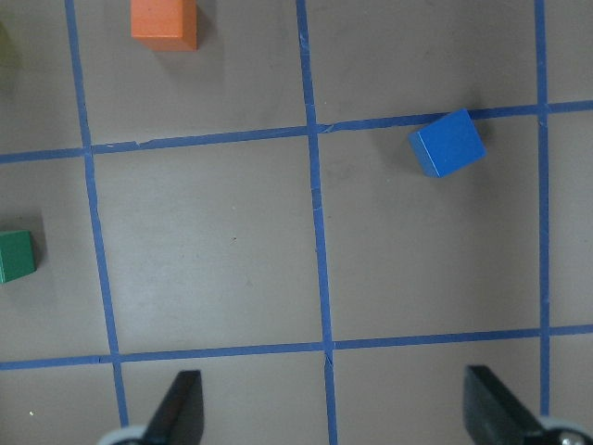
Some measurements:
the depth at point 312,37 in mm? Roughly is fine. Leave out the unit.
441
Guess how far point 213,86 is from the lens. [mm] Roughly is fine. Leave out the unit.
452
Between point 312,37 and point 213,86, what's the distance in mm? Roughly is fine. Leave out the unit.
114
